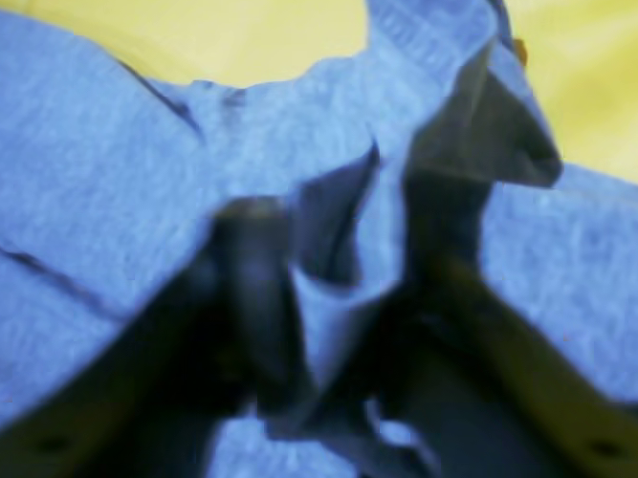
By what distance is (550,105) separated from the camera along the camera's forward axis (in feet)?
0.561

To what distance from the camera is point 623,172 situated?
0.516 feet

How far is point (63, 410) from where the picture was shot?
0.065 m

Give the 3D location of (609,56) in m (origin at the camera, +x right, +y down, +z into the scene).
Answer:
(0.091, -0.057, 0.165)

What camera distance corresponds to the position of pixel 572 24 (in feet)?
0.564

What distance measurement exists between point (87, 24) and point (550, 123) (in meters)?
0.236

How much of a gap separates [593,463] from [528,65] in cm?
15.2

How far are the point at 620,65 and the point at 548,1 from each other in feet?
0.111

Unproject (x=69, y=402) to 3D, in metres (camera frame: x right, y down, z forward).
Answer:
(-0.032, 0.021, 0.067)

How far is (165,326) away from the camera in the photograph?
0.083m

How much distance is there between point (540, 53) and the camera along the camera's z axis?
176 mm

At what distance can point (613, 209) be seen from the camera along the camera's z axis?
0.122 meters

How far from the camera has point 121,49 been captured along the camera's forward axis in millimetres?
263

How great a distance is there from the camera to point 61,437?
60 mm

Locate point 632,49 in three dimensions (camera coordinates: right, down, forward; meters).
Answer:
(0.096, -0.058, 0.162)
